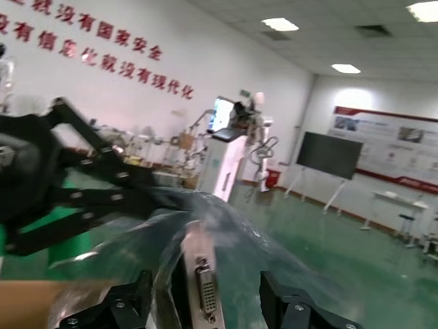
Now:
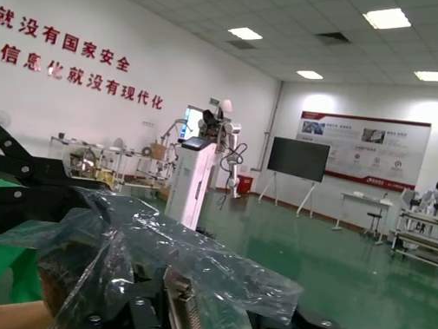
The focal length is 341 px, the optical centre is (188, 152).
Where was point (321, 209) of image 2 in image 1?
[350, 208]
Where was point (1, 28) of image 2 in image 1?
[39, 14]
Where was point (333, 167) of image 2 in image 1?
[365, 166]
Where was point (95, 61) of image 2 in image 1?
[128, 49]
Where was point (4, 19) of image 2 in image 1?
[43, 6]
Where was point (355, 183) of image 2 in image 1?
[387, 183]
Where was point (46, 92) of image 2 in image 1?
[80, 78]
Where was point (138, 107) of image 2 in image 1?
[168, 96]
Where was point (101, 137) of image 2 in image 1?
[131, 124]
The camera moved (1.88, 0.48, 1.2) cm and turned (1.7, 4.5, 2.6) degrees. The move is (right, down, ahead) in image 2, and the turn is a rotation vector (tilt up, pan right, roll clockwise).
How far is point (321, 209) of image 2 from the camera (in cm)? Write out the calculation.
Same point in image 1: (350, 208)
Lens distortion: small
Without the rotation = (350, 208) rotated by (-1.7, -4.5, -2.6) degrees = (321, 210)
Shift in y = 210 − 209 = 1 px, too small to triangulate
Depth ≈ 725.8 cm
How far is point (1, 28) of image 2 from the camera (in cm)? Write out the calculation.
Same point in image 1: (39, 14)
Lens distortion: small
Without the rotation = (39, 14) rotated by (-1.7, -4.5, -2.6) degrees = (2, 28)
Shift in x = 2 − 1 = 1 px, too small to triangulate
Depth ≈ 489.6 cm
